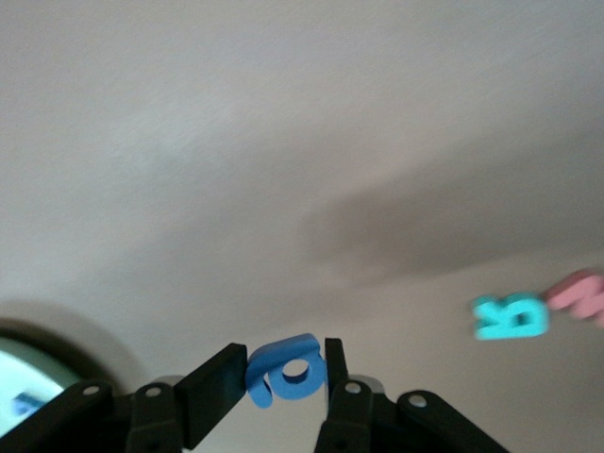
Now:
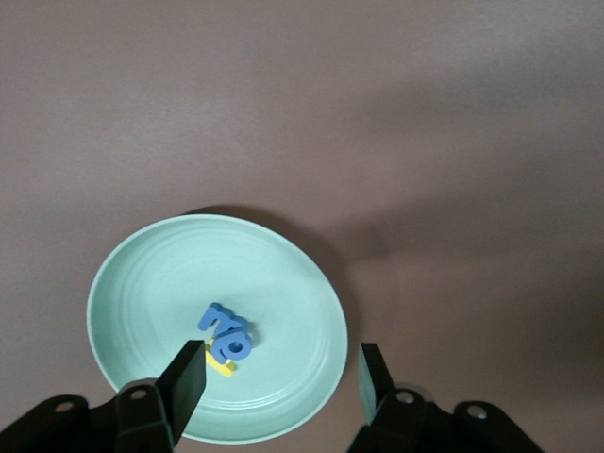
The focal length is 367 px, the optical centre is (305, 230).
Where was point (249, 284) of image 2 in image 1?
[39, 378]
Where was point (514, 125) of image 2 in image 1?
[182, 241]
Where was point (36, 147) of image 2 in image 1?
out of view
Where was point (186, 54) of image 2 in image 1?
out of view
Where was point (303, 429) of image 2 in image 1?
out of view
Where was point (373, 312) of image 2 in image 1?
hidden
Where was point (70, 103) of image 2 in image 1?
out of view
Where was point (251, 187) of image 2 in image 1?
[4, 305]
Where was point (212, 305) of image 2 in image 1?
[17, 395]
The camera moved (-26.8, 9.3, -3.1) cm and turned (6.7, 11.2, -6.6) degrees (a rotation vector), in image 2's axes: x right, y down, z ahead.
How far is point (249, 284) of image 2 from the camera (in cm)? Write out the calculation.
Same point in image 1: (39, 378)
Lens distortion: small
Without the rotation = (39, 378) rotated by (-6.7, -11.2, 6.6) degrees = (-137, 422)
Parallax in x = -137 − 249 = -386 px
Pixels from centre = -137 − 305 = -442 px
Depth = (focal length × move right − pixels from centre × move ahead) / parallax = (367 × (-26.8) − (-442) × (-3.1)) / (-386) = (-9835.6 − 1370.2) / (-386) = -11205.8 / (-386) = 29.0 cm
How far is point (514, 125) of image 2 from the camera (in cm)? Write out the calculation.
Same point in image 1: (182, 241)
Lens distortion: small
Without the rotation = (182, 241) rotated by (-6.7, -11.2, 6.6) degrees = (91, 267)
Parallax in x = 91 − 514 = -423 px
Pixels from centre = 91 − 305 = -214 px
Depth = (focal length × move right − pixels from centre × move ahead) / parallax = (367 × (-26.8) − (-214) × (-3.1)) / (-423) = (-9835.6 − 663.4) / (-423) = -10499 / (-423) = 24.8 cm
